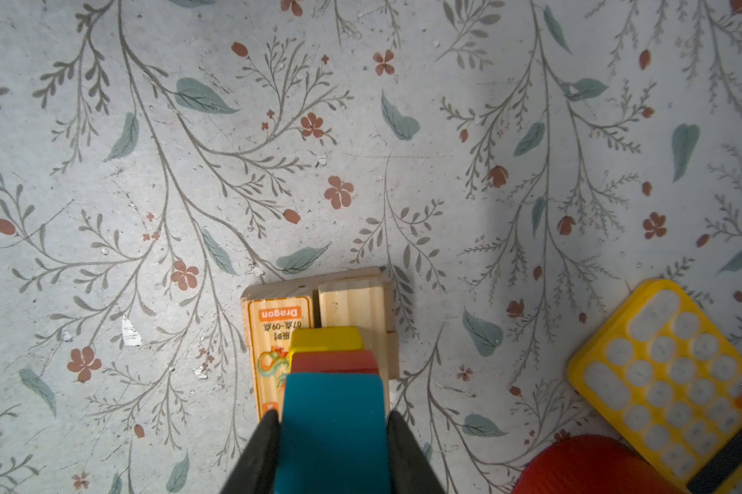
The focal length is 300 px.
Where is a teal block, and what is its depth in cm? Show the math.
Location: (333, 461)
Edge pixels: (280, 435), (386, 436)
Span in the image = √((386 - 280)² + (436 - 435)²) = 106 px
Physical span ≈ 3.0 cm
Distance from the camera = focal length × physical span / span in the image = 300 × 3.0 / 106 = 8.5 cm
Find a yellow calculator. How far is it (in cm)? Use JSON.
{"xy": [658, 371], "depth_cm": 19.1}
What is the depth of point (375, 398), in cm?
8.9
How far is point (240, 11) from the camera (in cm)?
15.3
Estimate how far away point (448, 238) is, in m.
0.180
